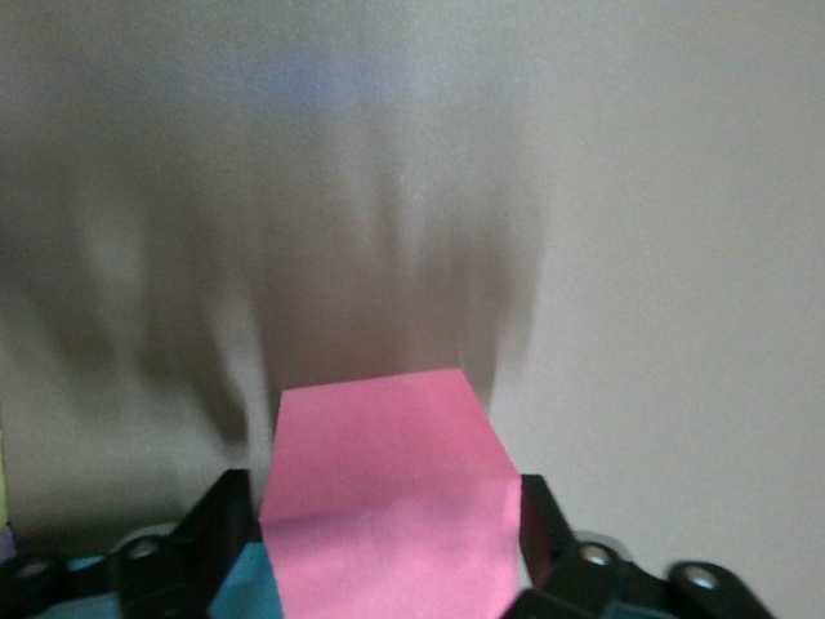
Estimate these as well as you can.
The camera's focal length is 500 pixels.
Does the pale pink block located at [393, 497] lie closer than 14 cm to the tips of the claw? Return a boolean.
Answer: True
